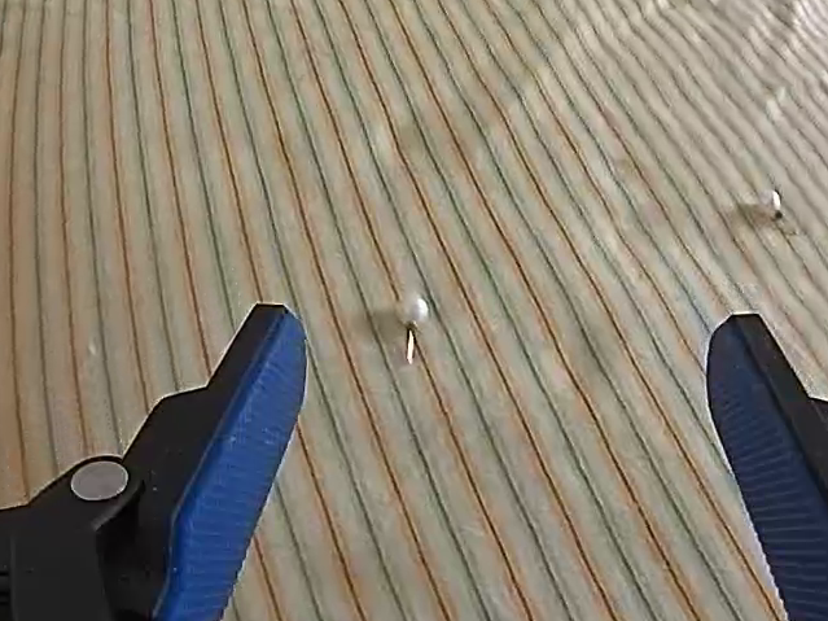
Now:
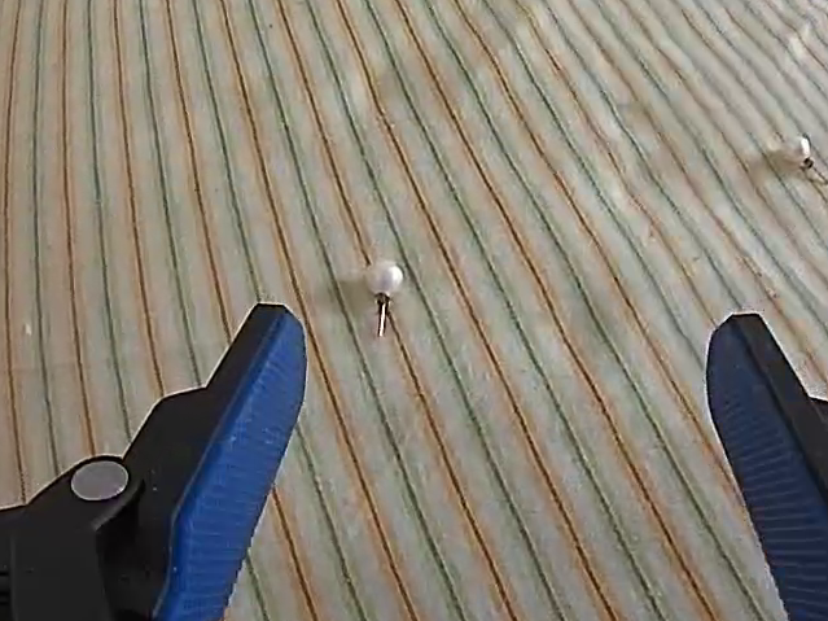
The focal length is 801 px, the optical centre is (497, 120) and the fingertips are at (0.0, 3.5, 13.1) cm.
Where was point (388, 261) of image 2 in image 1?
[415, 296]
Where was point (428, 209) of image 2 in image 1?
[447, 250]
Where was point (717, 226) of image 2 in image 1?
[697, 270]
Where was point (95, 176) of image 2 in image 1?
[147, 213]
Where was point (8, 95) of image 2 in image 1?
[59, 131]
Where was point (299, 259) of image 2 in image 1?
[337, 292]
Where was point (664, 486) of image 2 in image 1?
[648, 492]
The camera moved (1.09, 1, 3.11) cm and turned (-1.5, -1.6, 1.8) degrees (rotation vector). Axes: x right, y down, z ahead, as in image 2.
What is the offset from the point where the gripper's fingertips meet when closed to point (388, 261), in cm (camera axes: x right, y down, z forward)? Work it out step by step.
Match in image 1: (415, 296)
Lens distortion: small
Without the rotation = (415, 296) rotated by (1.5, 1.6, -1.8) degrees = (443, 276)
Shift in x = 443 - 388 = 55 px
Pixels from centre = 443 - 497 = -54 px
Depth = (focal length × move right - pixels from centre × move ahead) / shift = (801 × 1.09 - (-54) × 3.11) / 55 = (873.09 - (-167.94)) / 55 = 1041.03 / 55 = 18.9 cm
Right of the camera = (x - centre x) × depth / focal length = (388 - 497) × 18.9 / 801 = -2.6 cm
Down from the camera = (y - centre y) × depth / focal length = (261 - 120) × 18.9 / 801 = 3.3 cm
Offset = (right, down, depth) - fingertips = (-2.6, 3.3, 18.9) - (0.0, 3.5, 13.1) = (-2.6, -0.2, 5.8) cm
Between the fingers? no
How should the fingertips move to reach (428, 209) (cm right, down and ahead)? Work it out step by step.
Match in image 1: (447, 250)
Lens distortion: small
Without the rotation = (447, 250) rotated by (1.5, 1.6, -1.8) degrees = (473, 230)
Shift in x = 473 - 428 = 45 px
Pixels from centre = 473 - 497 = -24 px
Depth = (focal length × move right - pixels from centre × move ahead) / shift = (801 × 1.09 - (-24) × 3.11) / 45 = (873.09 - (-74.64)) / 45 = 947.73 / 45 = 21.1 cm
Right of the camera = (x - centre x) × depth / focal length = (428 - 497) × 21.1 / 801 = -1.8 cm
Down from the camera = (y - centre y) × depth / focal length = (209 - 120) × 21.1 / 801 = 2.3 cm
Offset = (right, down, depth) - fingertips = (-1.8, 2.3, 21.1) - (0.0, 3.5, 13.1) = (-1.8, -1.2, 8.0) cm
Between the fingers? no
